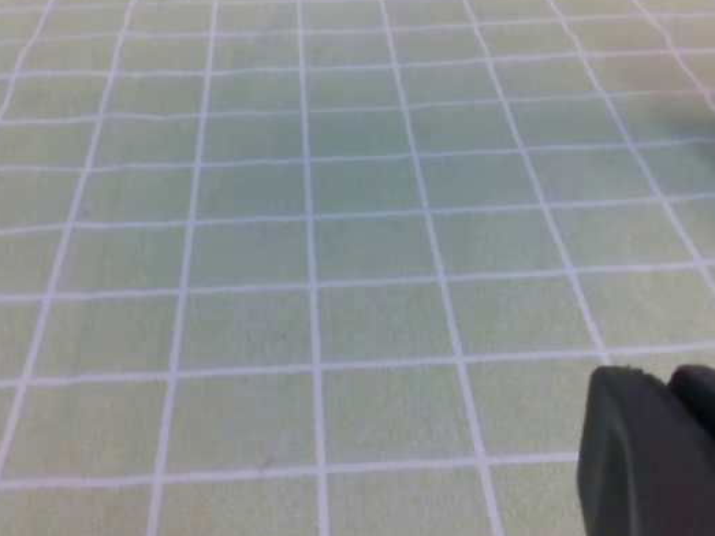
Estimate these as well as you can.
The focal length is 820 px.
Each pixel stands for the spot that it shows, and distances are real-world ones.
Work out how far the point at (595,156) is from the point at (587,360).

11.7 centimeters

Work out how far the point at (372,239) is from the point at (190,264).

7.2 centimeters

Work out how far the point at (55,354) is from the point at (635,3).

36.1 centimeters

